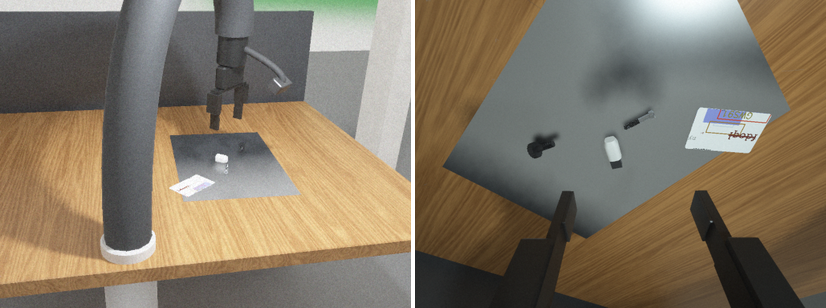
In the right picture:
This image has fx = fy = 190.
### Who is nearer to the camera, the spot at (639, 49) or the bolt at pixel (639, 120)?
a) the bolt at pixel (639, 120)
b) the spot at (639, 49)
b

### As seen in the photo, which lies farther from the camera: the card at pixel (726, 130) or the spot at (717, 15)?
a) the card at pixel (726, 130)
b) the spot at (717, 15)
a

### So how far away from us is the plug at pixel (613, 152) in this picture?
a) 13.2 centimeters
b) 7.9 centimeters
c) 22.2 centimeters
c

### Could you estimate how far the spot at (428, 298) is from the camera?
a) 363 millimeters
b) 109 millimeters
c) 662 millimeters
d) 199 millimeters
a

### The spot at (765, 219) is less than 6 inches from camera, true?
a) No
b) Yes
a

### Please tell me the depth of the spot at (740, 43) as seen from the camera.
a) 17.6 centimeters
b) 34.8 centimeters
a

